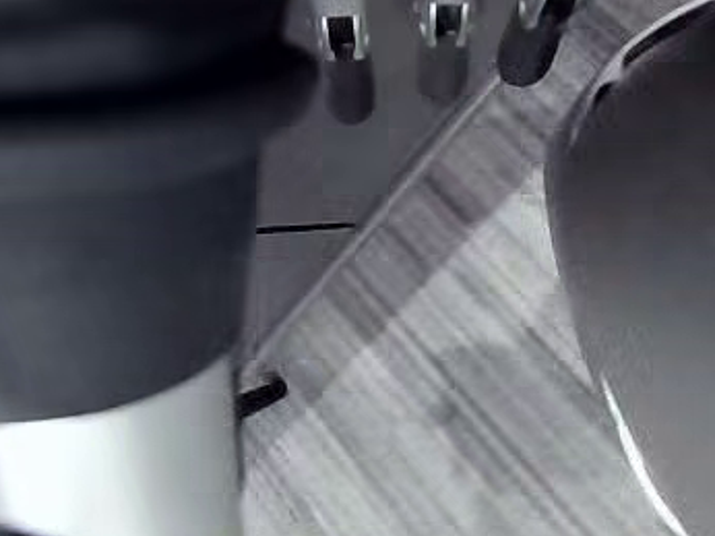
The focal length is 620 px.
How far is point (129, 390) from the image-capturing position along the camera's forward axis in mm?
62

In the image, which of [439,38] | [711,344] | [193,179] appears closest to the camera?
[193,179]

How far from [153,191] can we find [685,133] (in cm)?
13.3

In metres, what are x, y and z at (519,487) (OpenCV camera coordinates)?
(0.189, 0.255, 0.738)

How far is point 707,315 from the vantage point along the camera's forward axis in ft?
0.45

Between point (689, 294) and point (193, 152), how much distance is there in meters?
0.13

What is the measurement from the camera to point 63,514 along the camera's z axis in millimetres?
67

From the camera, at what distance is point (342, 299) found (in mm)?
858

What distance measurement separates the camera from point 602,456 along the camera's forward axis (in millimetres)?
691

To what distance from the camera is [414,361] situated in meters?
0.81

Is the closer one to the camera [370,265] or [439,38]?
[439,38]

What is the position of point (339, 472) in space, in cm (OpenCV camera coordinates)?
(-2.4, 27.7, 86.4)

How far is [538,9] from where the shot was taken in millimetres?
142

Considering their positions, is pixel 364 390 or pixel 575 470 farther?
pixel 364 390

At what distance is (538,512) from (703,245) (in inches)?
26.30

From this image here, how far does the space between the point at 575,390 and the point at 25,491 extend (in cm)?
70.8

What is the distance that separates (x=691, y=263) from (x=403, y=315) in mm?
674

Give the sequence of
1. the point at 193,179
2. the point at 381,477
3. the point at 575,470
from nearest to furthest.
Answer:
the point at 193,179 → the point at 575,470 → the point at 381,477

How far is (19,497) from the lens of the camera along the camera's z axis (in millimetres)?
66

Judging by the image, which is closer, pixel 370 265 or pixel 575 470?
pixel 575 470

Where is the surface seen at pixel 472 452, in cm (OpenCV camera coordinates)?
(13.9, 22.3, 76.7)

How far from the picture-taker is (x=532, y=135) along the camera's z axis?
2.385 ft

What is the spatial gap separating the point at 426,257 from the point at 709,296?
2.161ft
